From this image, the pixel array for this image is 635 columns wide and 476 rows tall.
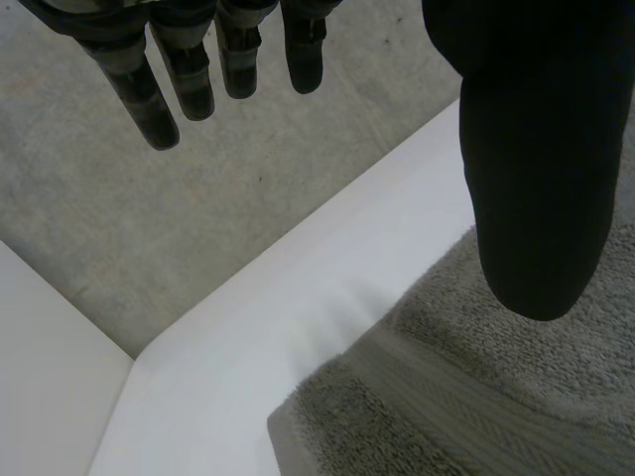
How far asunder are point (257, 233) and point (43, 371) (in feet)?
1.14

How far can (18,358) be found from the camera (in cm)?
45.1

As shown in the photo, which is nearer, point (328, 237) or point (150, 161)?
point (328, 237)

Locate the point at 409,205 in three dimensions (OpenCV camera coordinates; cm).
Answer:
(9.9, -3.9, 42.3)

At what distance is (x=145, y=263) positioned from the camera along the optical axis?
630 millimetres

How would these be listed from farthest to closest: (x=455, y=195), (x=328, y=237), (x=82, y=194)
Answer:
(x=82, y=194), (x=328, y=237), (x=455, y=195)

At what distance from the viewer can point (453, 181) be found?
0.40 m

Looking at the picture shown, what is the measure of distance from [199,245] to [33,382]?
0.939ft

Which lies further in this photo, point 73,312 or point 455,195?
point 73,312

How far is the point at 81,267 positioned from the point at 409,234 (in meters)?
0.52

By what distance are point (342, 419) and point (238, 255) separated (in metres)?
0.48

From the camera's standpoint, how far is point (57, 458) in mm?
395

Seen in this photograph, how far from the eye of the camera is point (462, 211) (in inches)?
13.27

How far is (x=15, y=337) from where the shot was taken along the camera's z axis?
0.47 meters

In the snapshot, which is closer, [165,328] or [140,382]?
[140,382]

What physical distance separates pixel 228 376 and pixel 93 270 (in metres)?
0.38

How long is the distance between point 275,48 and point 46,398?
565mm

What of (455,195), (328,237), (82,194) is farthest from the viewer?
(82,194)

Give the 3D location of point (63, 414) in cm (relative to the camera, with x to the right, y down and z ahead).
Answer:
(-29.3, 19.9, 44.4)

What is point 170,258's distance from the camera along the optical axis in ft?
2.09

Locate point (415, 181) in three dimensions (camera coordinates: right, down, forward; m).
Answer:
(0.117, -0.072, 0.470)

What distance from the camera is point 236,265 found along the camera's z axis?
2.183 ft

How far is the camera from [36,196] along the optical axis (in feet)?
1.88
